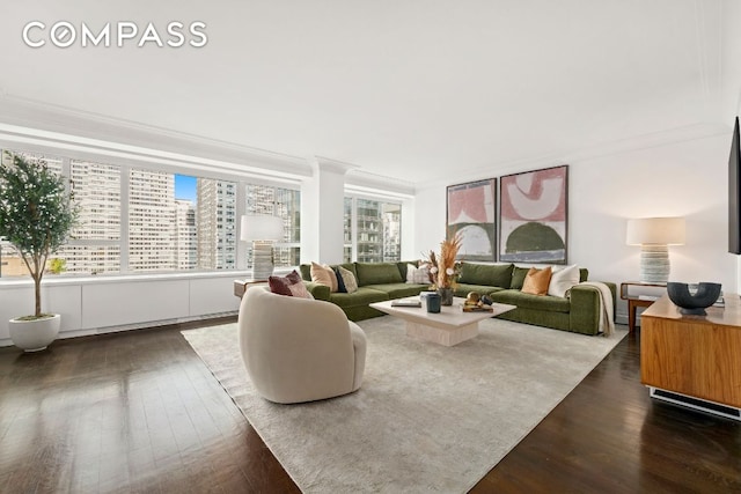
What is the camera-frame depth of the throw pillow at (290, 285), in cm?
269.7
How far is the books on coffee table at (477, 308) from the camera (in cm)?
344.9
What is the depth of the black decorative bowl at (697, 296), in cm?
224.2
